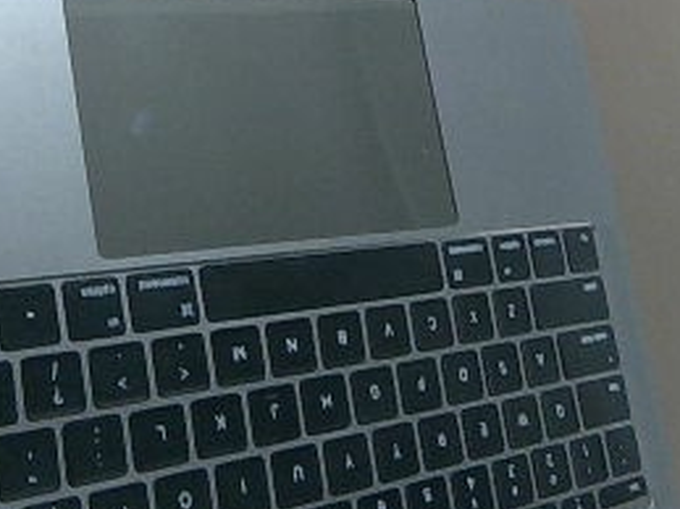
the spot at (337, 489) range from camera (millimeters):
376
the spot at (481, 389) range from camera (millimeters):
416
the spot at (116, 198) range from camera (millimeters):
350
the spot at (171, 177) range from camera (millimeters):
362
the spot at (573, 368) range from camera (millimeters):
444
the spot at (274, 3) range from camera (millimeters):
395
